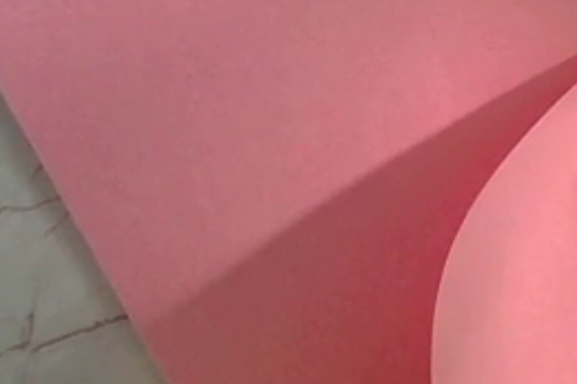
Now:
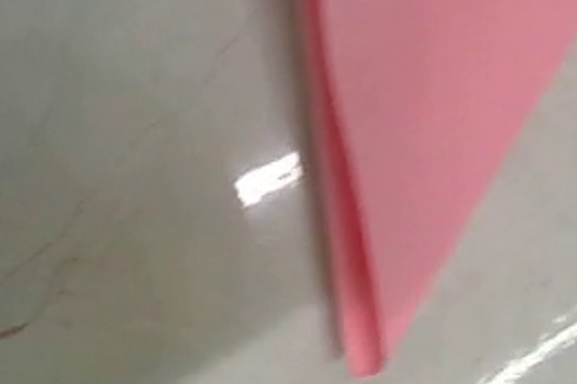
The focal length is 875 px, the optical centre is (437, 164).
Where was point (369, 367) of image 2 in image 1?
out of view
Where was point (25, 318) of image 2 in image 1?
out of view
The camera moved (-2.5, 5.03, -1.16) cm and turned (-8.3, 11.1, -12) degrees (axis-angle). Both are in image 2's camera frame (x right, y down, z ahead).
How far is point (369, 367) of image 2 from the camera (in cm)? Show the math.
Match in image 1: out of view, so can't triangulate
Depth by eye ~ 12.2 cm
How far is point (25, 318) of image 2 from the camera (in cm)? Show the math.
Match in image 1: out of view, so can't triangulate
Depth by eye ~ 9.4 cm
